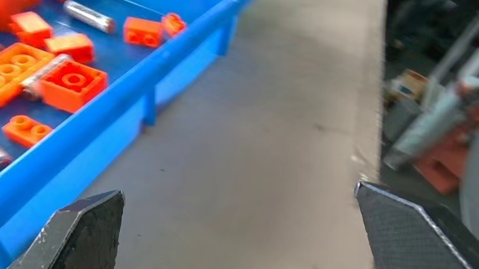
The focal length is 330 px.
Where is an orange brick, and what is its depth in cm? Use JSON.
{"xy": [22, 130], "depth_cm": 18.6}
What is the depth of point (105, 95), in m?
0.152
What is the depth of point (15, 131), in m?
0.184
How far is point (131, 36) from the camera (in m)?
0.267
